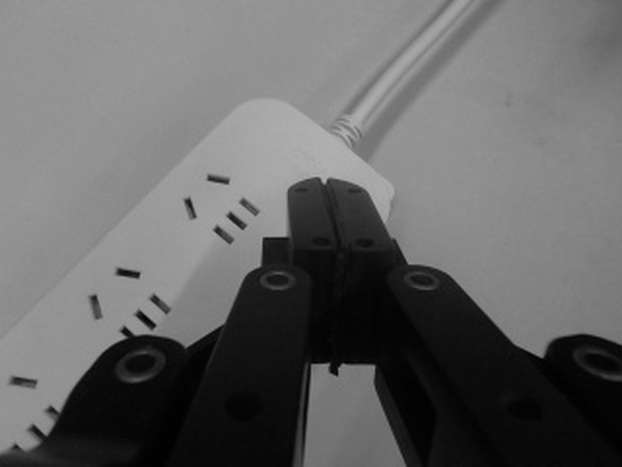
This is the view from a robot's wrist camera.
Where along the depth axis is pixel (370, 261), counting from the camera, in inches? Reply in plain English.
The camera sees pixel (370, 261) at a depth of 3.3 inches.
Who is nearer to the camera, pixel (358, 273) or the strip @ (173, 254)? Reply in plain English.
Looking at pixel (358, 273) and the strip @ (173, 254), the camera sits closer to pixel (358, 273).
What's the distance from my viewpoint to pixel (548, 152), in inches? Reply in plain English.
From the lens, pixel (548, 152) is about 7.8 inches away.
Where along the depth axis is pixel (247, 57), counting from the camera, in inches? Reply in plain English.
The distance between the lens and pixel (247, 57) is 7.6 inches.
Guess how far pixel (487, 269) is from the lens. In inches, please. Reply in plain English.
The range from the camera to pixel (487, 269) is 7.1 inches.
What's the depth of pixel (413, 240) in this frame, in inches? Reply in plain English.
Pixel (413, 240) is at a depth of 7.0 inches.
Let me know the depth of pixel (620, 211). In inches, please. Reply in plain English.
The camera sees pixel (620, 211) at a depth of 7.7 inches.
